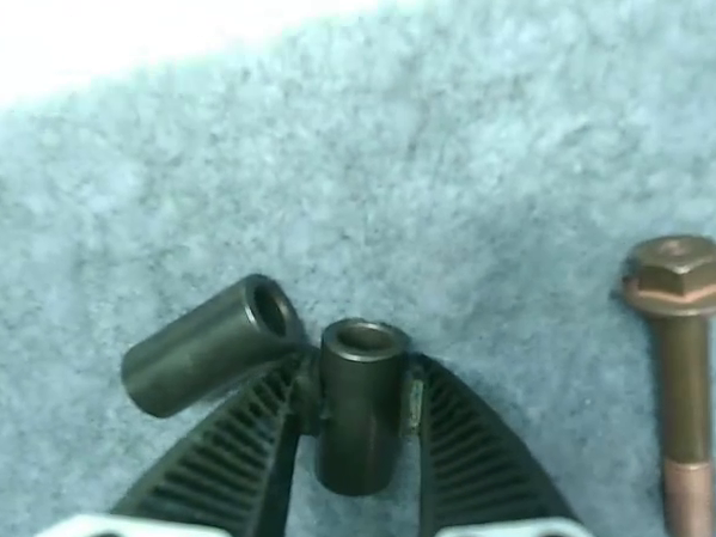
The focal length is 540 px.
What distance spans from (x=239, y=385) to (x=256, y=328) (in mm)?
31

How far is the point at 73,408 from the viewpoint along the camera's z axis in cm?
13.7

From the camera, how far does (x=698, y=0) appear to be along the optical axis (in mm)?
88

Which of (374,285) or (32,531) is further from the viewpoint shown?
(32,531)

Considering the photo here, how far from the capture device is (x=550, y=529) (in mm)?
73

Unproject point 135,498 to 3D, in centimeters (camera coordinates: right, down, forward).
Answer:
(-3.1, 3.2, 7.7)

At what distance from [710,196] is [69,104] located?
12.5cm

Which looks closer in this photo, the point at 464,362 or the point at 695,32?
the point at 695,32

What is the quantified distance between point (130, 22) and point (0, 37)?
1.10 inches

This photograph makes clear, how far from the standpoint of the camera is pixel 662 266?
0.307ft

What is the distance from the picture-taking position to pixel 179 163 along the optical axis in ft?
0.362

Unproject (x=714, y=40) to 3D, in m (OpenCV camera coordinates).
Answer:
(0.060, -0.039, 0.089)

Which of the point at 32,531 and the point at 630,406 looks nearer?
the point at 630,406

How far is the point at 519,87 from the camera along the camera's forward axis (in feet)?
0.316

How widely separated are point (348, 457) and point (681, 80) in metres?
0.093

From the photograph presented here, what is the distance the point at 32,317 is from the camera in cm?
12.9

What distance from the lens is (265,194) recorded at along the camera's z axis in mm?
110
